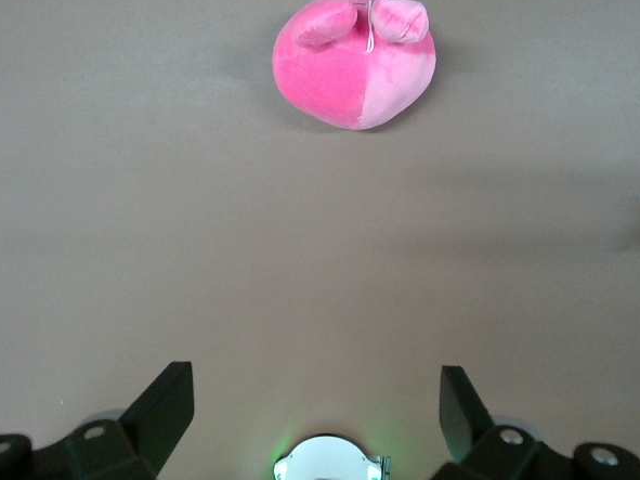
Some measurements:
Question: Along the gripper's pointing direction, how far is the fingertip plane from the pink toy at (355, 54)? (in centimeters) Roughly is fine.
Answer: 26 cm.

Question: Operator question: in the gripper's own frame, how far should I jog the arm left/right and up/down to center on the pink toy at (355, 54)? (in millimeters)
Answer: Right: 22 mm, then up: 214 mm.

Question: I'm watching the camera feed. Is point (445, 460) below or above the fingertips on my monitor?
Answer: Below.

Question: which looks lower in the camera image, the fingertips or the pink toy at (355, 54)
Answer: The fingertips.

